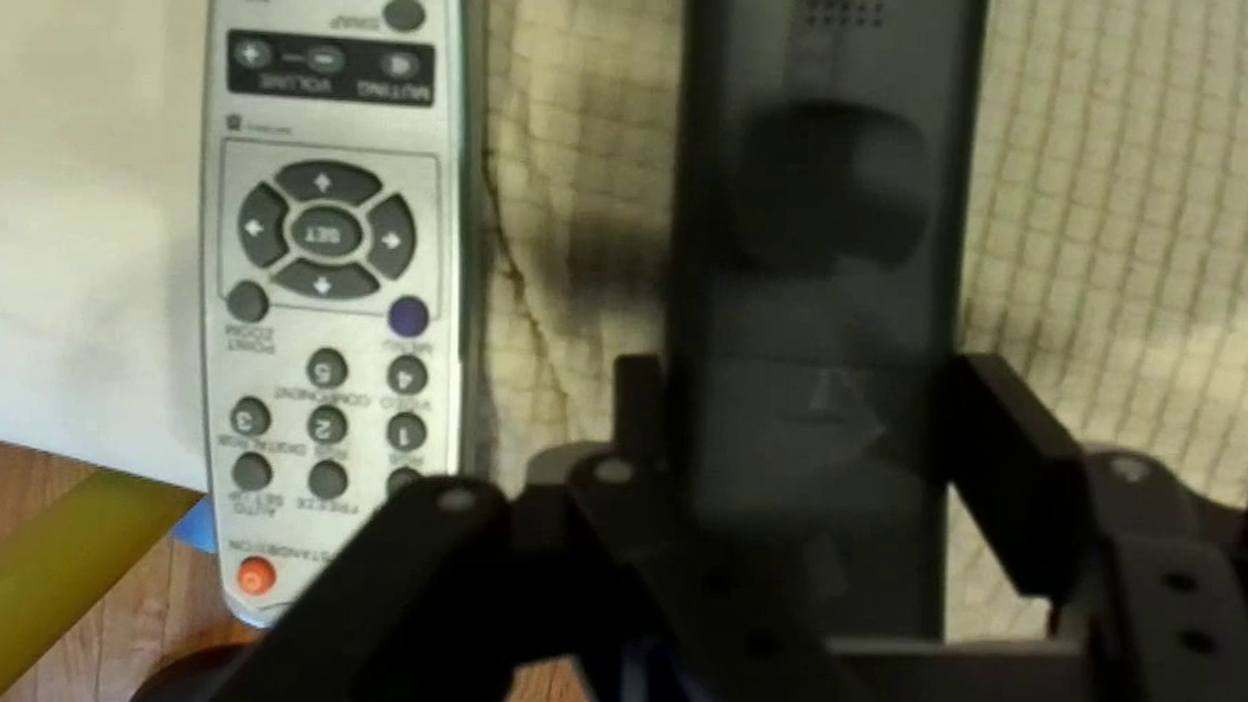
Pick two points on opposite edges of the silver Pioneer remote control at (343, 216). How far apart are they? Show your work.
Real span: about 4.8 cm
Endpoints: (203, 216), (478, 216)
Apparent span = 478 - 203 = 275 px
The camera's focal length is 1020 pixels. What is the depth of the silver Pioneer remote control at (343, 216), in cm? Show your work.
Depth = focal length * real span / apparent span = 1020 * 4.8 / 275 = 17.8 cm
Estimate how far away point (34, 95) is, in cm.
19.6
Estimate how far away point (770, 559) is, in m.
0.17
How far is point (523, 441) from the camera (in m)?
0.20
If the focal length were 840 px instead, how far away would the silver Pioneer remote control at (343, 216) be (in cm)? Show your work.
Depth = focal length * real span / apparent span = 840 * 4.8 / 275 = 14.7 cm
